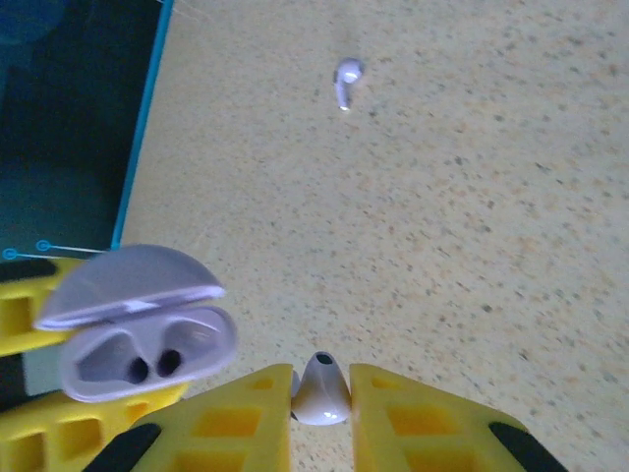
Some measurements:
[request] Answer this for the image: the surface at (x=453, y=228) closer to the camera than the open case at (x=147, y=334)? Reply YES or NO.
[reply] NO
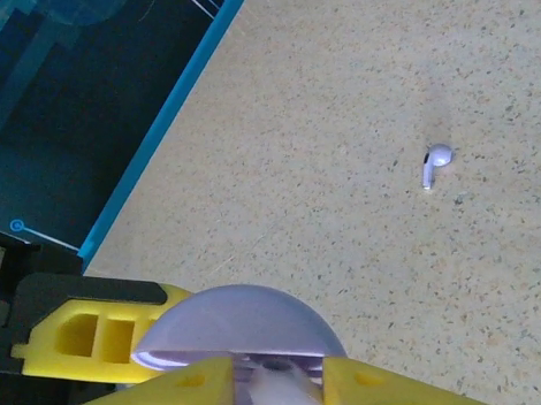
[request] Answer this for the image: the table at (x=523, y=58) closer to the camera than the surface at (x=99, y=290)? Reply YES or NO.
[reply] NO
